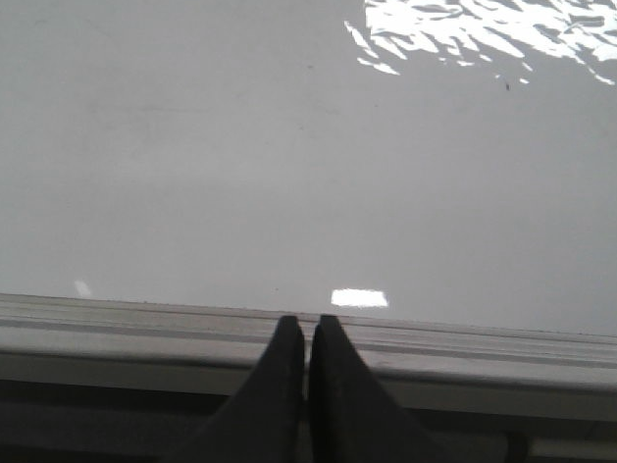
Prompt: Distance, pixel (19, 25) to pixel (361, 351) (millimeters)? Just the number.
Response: 187

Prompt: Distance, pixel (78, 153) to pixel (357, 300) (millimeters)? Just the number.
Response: 123

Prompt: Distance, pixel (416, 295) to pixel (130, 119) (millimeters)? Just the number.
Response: 133

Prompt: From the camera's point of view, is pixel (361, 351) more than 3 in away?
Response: Yes.

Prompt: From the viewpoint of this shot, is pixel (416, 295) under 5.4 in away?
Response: No.

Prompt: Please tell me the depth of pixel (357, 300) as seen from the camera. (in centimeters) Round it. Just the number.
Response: 19

